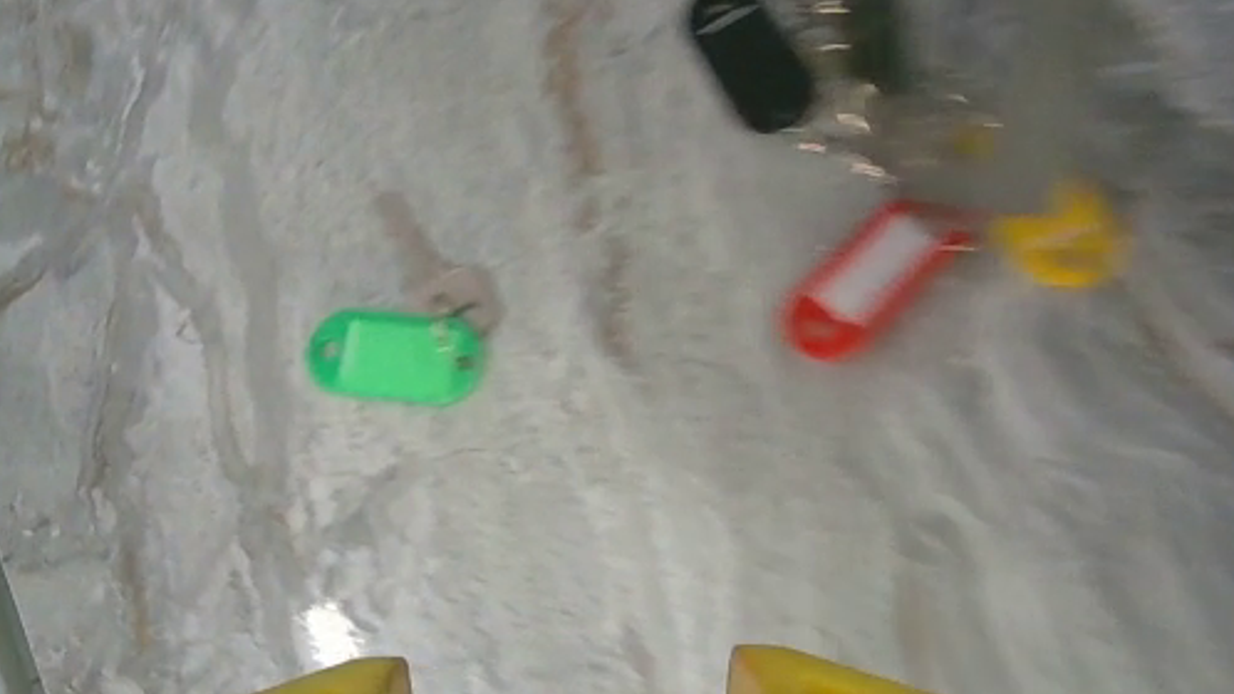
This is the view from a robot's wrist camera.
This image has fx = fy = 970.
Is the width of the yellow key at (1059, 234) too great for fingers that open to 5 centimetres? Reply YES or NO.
NO.
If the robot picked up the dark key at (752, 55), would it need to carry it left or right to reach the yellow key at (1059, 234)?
right
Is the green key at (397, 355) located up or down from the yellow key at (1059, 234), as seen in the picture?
down
